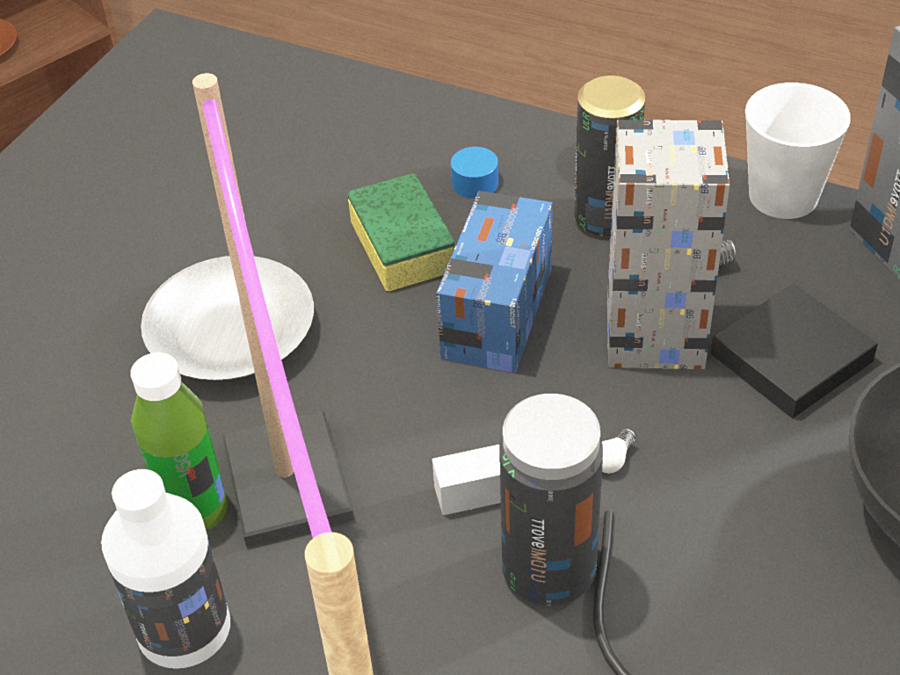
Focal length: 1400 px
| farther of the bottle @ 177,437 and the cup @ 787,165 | cup |
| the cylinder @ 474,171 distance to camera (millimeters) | 1216 |
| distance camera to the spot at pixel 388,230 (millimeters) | 1153 |
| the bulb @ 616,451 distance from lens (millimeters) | 1002 |
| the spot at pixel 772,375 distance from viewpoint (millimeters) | 1045 |
